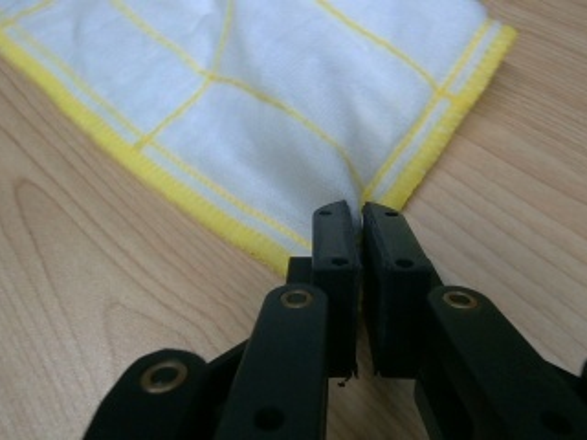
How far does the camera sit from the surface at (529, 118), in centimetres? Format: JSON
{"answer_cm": 13.4}
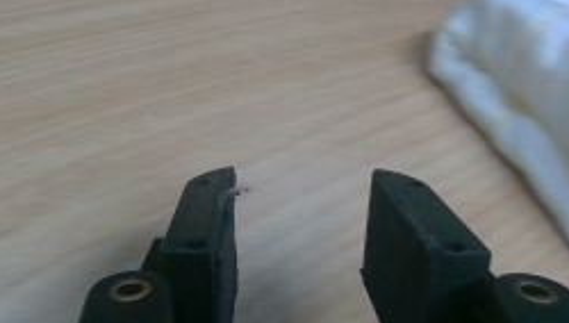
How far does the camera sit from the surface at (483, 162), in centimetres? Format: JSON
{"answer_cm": 16.8}
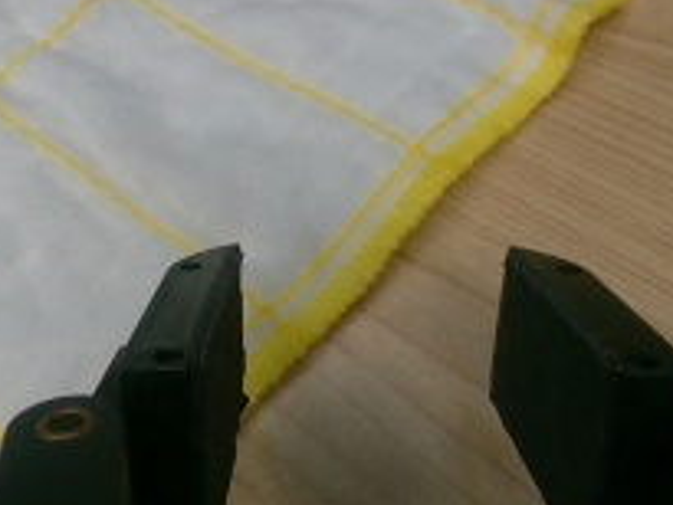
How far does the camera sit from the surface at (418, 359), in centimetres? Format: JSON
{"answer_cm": 12.7}
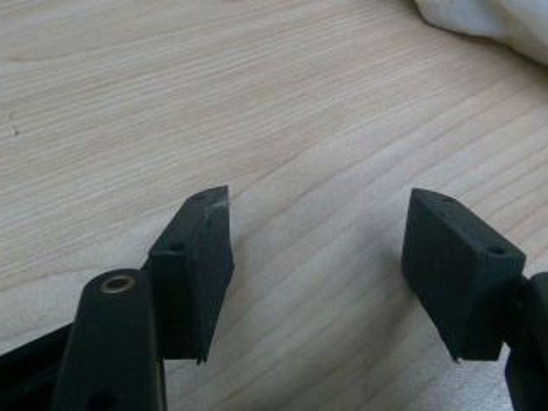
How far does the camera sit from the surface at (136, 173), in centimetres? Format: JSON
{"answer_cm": 12.4}
